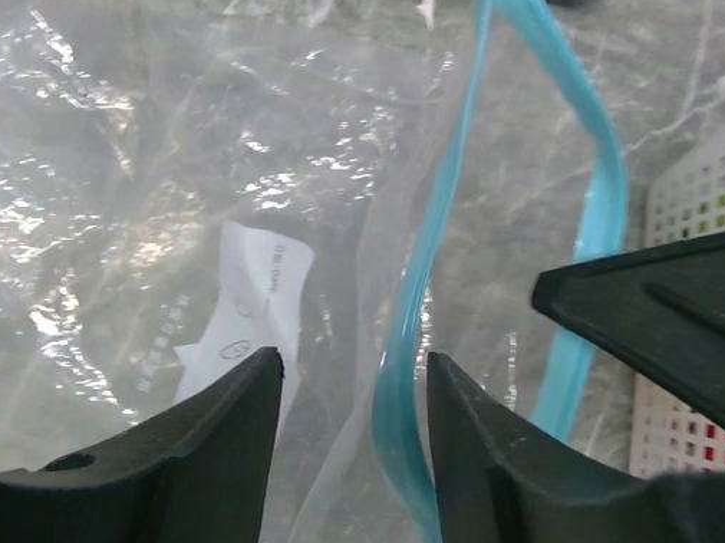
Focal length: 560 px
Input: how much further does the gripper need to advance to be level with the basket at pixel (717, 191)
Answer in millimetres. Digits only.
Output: 143
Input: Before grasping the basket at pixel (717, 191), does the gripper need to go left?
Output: no
